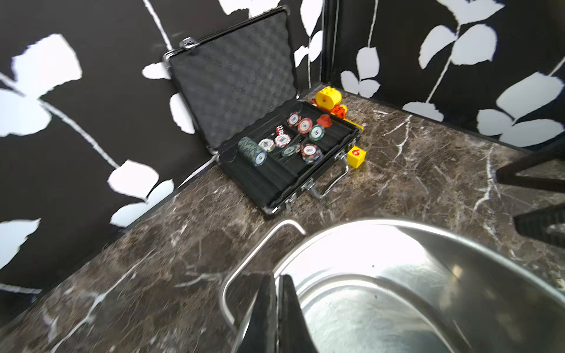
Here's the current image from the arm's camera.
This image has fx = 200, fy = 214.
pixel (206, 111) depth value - 41.3 centimeters
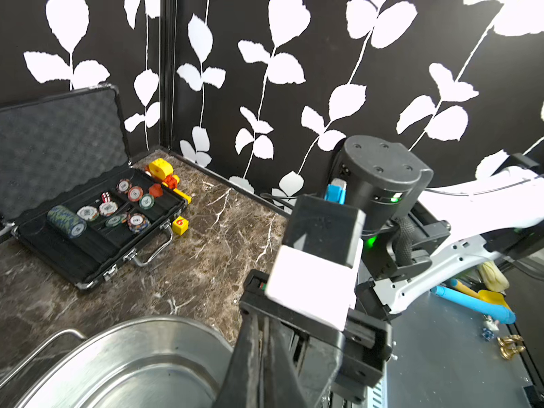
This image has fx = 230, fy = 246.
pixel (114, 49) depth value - 51.9 centimeters
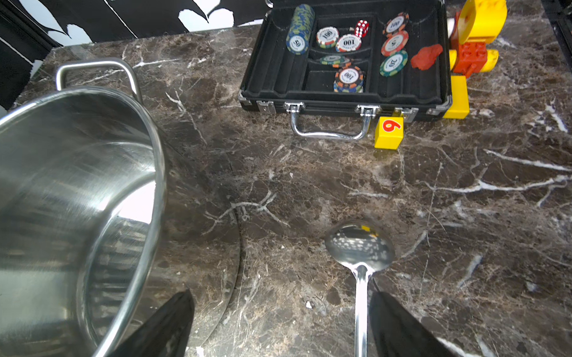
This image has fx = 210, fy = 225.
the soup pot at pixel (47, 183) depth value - 22.6 centimeters
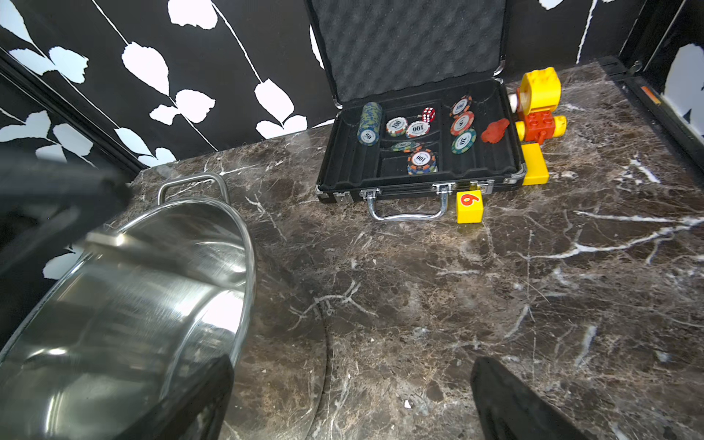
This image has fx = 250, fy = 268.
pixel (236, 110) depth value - 57.9 centimeters
